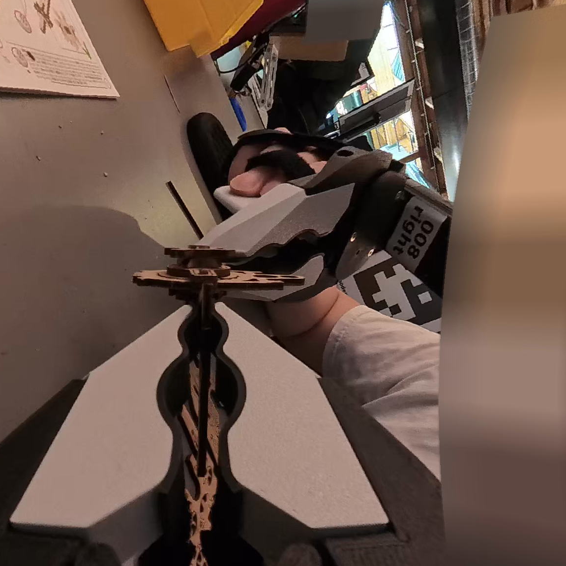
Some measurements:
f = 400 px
The distance from the camera to pixel (204,186) is 41.0 cm.
The additional distance from the camera to pixel (312,147), beyond pixel (251,375), is 18.2 cm.
From the lens, pixel (187,428) is about 20.4 cm away.
Pixel (86,363) lies at roughly 15.0 cm from the camera.
As for pixel (70,95) and pixel (220,290), the farther away is pixel (70,95).
The distance from pixel (86,363) to pixel (220,290) is 6.8 cm.
The segment joining pixel (70,95) and pixel (187,428) has a length of 19.4 cm.
